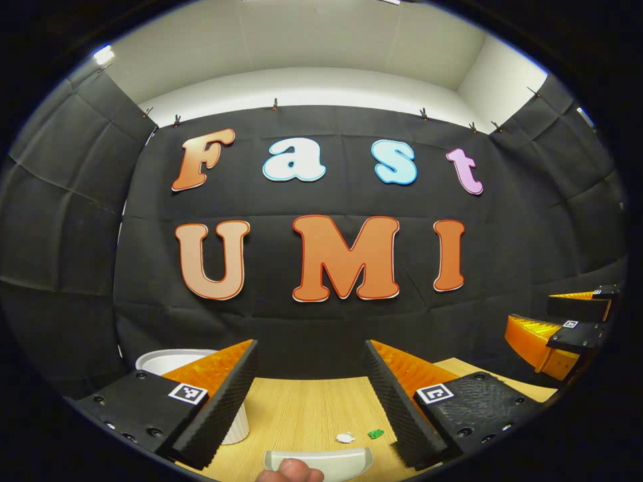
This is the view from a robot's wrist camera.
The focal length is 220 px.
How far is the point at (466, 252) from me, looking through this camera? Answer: 750 mm
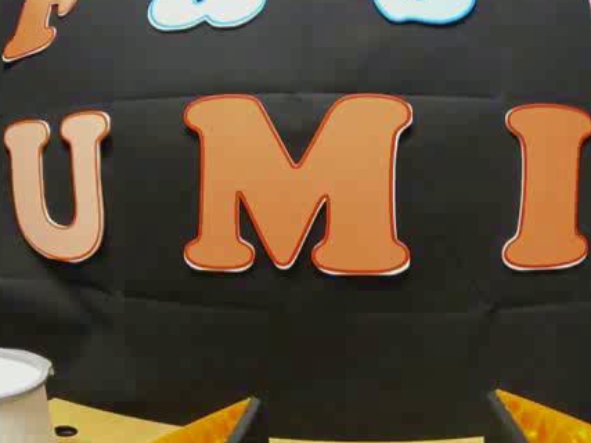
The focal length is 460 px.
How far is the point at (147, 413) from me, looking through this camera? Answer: 789 mm
